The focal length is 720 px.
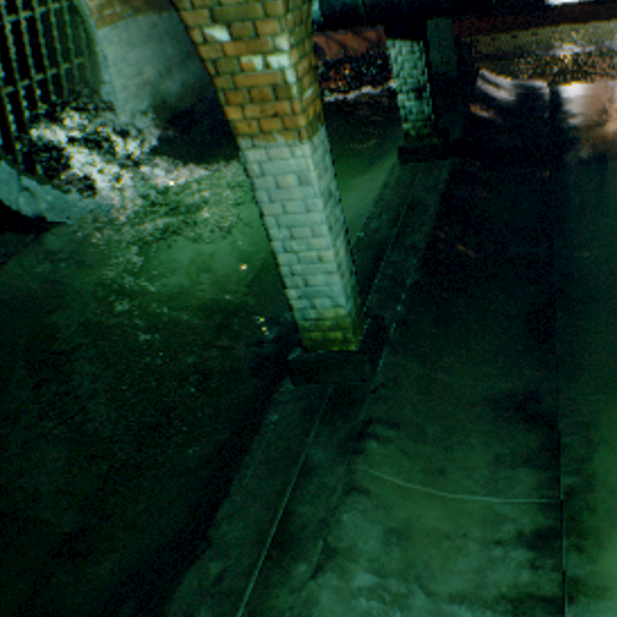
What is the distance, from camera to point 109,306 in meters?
8.91

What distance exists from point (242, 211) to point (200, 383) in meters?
4.62

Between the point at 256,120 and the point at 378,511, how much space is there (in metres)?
2.53

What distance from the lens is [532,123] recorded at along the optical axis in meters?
11.4

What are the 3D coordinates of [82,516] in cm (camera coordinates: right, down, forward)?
(-158, 154, 572)

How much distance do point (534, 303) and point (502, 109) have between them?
259 inches

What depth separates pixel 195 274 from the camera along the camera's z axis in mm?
9209

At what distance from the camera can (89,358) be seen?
7915 millimetres

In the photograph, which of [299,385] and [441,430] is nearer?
[441,430]

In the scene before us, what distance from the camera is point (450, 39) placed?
1342cm

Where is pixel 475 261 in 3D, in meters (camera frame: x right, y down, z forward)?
(1.74, -0.49, 7.34)

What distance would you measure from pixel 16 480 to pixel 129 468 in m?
1.06

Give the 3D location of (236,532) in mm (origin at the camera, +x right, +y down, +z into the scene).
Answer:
(-399, 1336, 4428)

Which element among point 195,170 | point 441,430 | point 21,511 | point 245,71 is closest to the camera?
point 245,71

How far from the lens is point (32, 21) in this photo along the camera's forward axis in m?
9.74

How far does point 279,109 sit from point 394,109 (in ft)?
31.0

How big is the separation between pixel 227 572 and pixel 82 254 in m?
6.52

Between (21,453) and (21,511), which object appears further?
(21,453)

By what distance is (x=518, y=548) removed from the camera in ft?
13.5

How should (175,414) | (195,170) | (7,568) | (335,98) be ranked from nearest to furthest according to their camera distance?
(7,568) → (175,414) → (195,170) → (335,98)

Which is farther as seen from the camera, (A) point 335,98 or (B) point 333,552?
(A) point 335,98

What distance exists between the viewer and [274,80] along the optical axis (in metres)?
4.56

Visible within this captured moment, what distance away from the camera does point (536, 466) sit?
15.3 ft
